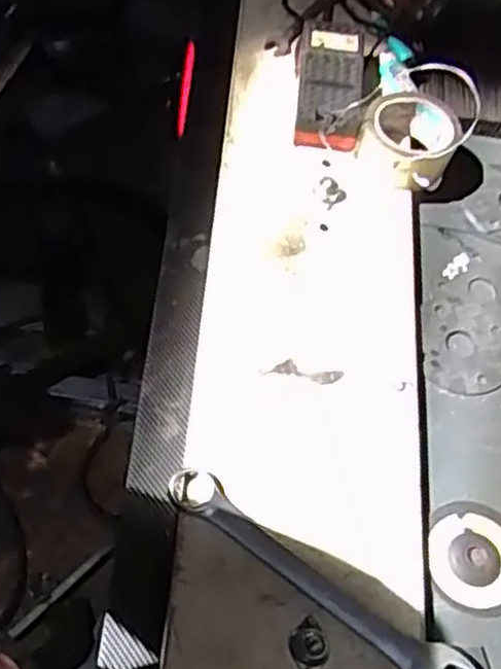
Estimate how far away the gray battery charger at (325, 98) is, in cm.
83.8
